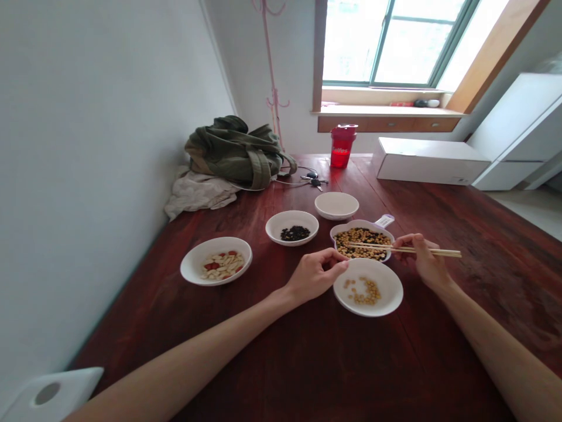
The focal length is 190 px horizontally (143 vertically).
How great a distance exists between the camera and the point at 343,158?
2.291ft

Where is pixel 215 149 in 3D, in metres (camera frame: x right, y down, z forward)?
(-0.194, -0.252, 0.615)

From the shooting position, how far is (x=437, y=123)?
1.601 meters

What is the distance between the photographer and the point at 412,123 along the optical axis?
64.03 inches

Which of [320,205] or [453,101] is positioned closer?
[320,205]

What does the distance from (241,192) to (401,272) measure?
1.735 ft

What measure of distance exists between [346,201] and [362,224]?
0.093 meters

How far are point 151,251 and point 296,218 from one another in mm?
338

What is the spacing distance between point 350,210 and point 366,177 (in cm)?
31.1

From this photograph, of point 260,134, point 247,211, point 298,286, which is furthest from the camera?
point 260,134

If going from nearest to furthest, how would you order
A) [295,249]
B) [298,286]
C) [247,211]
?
[298,286] < [295,249] < [247,211]

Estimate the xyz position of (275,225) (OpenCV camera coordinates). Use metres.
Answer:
(-0.011, 0.044, 0.458)

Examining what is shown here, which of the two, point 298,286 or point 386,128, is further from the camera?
point 386,128

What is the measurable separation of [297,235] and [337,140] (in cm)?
48.5

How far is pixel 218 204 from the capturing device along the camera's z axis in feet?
1.915

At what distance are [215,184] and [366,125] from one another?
6.125 ft

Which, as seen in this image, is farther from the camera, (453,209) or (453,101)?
(453,101)

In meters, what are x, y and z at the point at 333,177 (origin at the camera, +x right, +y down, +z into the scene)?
(0.202, -0.169, 0.686)

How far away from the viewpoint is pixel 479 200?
0.507 metres

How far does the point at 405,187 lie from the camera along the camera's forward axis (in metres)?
0.597

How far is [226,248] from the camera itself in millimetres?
428

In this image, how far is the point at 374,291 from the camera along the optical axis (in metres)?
0.326

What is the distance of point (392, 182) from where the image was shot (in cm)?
62.8
